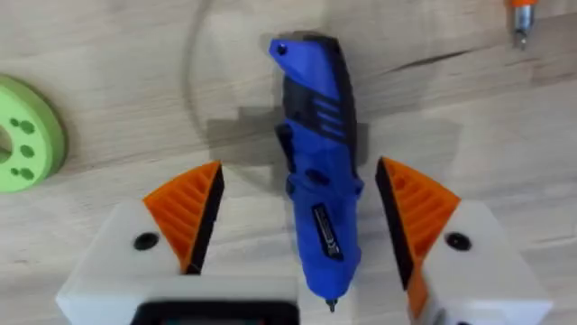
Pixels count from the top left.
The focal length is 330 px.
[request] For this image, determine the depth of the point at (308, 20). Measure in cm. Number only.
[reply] 22.1
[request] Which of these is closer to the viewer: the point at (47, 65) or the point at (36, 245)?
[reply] point at (47, 65)
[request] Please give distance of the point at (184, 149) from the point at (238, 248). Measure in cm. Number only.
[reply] 10.1
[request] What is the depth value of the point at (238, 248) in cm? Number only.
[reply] 29.4
